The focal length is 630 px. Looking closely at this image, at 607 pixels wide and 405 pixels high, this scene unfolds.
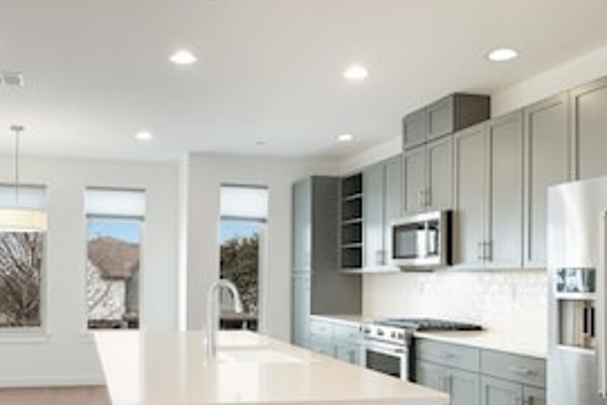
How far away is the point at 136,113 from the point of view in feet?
17.8

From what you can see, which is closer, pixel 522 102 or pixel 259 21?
pixel 259 21

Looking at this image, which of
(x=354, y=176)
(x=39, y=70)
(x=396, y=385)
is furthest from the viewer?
(x=354, y=176)

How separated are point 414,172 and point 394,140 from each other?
40.8 inches

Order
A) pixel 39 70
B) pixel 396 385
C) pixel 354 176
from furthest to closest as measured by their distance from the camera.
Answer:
1. pixel 354 176
2. pixel 39 70
3. pixel 396 385

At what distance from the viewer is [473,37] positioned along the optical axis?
3927 millimetres

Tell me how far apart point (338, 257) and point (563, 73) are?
3196 mm

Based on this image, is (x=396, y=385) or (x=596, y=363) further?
(x=596, y=363)

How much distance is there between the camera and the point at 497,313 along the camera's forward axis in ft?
16.1

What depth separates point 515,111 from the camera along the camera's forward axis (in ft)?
14.6

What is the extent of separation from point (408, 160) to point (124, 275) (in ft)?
12.6

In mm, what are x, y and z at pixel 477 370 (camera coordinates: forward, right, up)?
(4142, 1100, -1095)

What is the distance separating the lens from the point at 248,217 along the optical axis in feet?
24.5

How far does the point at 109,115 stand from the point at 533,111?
3.39m

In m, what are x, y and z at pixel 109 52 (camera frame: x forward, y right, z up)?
(3.97, -1.25, 0.93)

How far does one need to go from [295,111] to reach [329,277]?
218 centimetres

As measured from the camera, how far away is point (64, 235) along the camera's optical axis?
7179mm

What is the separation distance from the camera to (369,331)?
531 cm

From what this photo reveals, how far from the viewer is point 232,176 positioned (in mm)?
7306

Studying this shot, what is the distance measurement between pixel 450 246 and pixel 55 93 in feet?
10.8

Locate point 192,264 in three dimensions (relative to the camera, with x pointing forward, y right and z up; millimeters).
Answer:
(7015, -1288, -715)

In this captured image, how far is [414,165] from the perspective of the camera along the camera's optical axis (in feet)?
18.3

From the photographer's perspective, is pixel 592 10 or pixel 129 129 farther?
pixel 129 129
